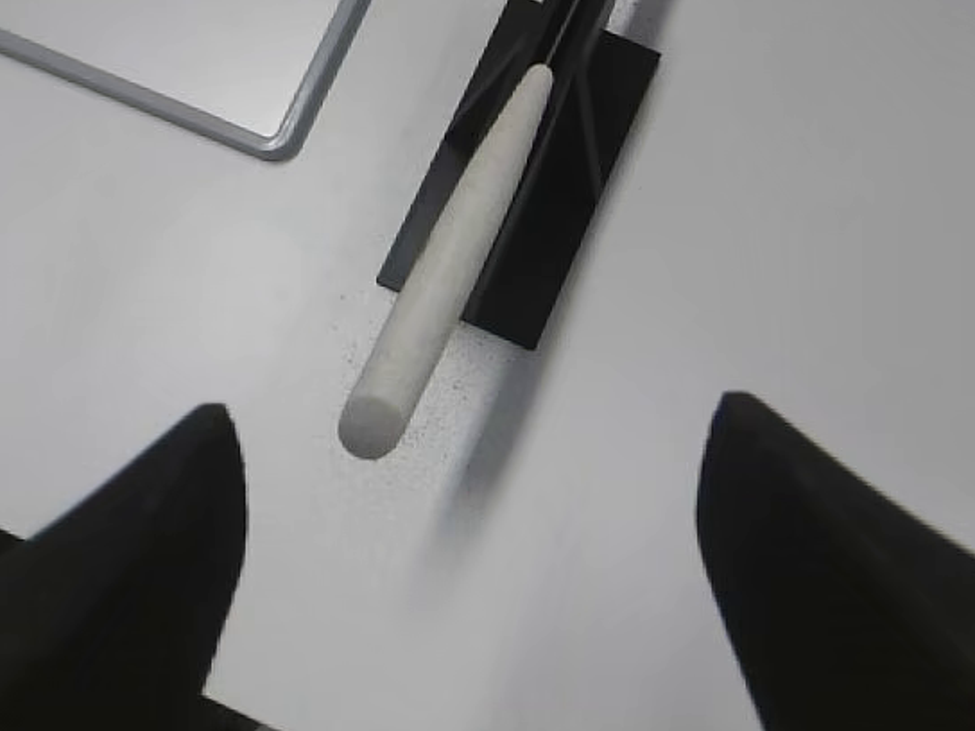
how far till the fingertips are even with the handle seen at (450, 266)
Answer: 13.1 cm.
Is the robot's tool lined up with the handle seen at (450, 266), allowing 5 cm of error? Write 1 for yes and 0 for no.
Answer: 1
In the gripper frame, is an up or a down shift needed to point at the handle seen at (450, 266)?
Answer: Down.
